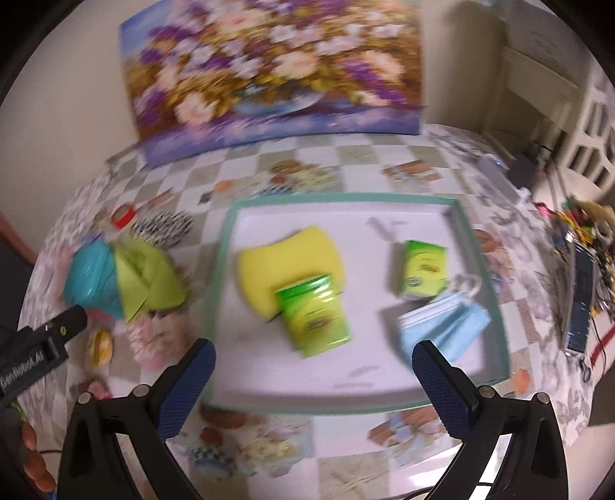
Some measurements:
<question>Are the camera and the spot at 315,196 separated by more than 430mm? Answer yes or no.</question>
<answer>No.</answer>
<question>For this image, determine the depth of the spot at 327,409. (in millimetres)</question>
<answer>187mm.</answer>
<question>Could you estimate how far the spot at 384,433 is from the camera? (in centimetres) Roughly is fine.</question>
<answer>17cm.</answer>
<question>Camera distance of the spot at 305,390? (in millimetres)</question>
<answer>196mm.</answer>
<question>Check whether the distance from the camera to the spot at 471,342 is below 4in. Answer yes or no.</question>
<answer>No.</answer>
